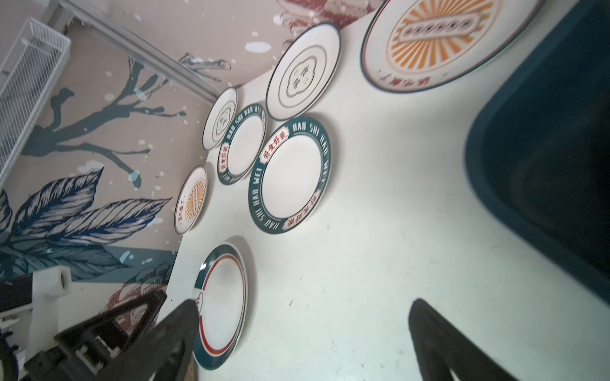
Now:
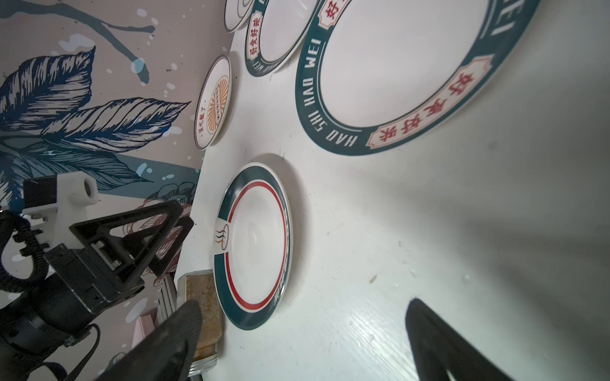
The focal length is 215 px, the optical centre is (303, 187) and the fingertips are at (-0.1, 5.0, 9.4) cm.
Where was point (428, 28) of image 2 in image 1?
[305, 171]
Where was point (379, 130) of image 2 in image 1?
[287, 220]
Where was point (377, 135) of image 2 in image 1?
[287, 223]
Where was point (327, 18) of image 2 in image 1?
[264, 158]
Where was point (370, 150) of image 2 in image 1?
[283, 231]
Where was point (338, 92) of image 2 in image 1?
[271, 197]
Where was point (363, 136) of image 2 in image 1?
[281, 223]
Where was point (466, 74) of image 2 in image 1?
[315, 195]
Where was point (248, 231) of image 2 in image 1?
[217, 294]
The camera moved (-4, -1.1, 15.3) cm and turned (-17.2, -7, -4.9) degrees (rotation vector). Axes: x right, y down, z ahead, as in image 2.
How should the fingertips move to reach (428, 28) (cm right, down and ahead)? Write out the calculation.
Same point in image 1: (305, 171)
Lens distortion: small
Corrected for the turn = (305, 171) rotated by (17.2, 7, 4.9) degrees = (337, 103)
Disparity in x = 337 - 428 = -91 px
Pixels from centre = 337 - 303 = 34 px
Depth = (focal length * move right - pixels from centre * move ahead) / disparity = (215 * (-4) - 34 * 15.3) / (-91) = (-860 - 520.2) / (-91) = -1380.2 / (-91) = 15.2 cm
Right of the camera: about 8.9 cm
Down from the camera: about -10.6 cm
Offset = (right, down, depth) - fingertips = (8.9, -10.6, 15.2) - (-0.1, 5.0, 9.4) = (9.0, -15.6, 5.8) cm
Would closing now pinch that exact spot? no
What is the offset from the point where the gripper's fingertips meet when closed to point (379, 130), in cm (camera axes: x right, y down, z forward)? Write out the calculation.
Same point in image 1: (287, 220)
Lens distortion: small
Corrected for the turn = (287, 220) rotated by (17.2, 7, 4.9) degrees = (313, 155)
Disparity in x = 313 - 379 = -66 px
Pixels from centre = 313 - 303 = 10 px
Depth = (focal length * move right - pixels from centre * move ahead) / disparity = (215 * (-4) - 10 * 15.3) / (-66) = (-860 - 153) / (-66) = -1013 / (-66) = 15.3 cm
Right of the camera: about 5.4 cm
Down from the camera: about -3.8 cm
Offset = (right, down, depth) - fingertips = (5.4, -3.8, 15.3) - (-0.1, 5.0, 9.4) = (5.5, -8.8, 5.9) cm
Would closing now pinch that exact spot? no
